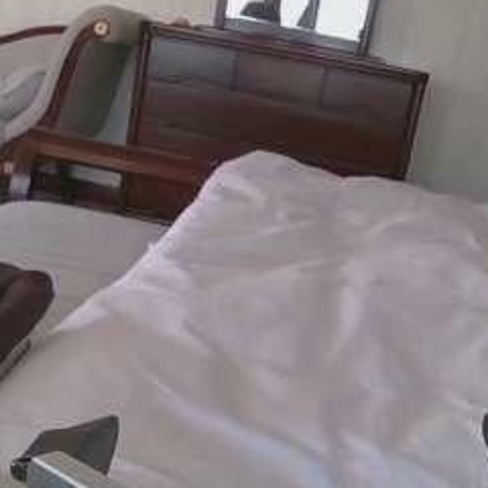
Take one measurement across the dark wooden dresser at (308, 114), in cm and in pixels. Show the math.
Real span ≈ 112.5 cm
Opposite edges: (136, 83), (412, 133)
Apparent span = √((412 − 136)² + (133 − 83)²) = 280 px
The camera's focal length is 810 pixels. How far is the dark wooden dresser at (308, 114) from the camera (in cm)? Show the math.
Depth = focal length × real span ÷ apparent span = 810 × 112.5 ÷ 280 = 325.4 cm
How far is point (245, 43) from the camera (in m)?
3.176
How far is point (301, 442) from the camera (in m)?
0.535
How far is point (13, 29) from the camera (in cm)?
369.6
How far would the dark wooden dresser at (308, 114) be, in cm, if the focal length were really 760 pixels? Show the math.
Depth = focal length × real span ÷ apparent span = 760 × 112.5 ÷ 280 = 305.4 cm
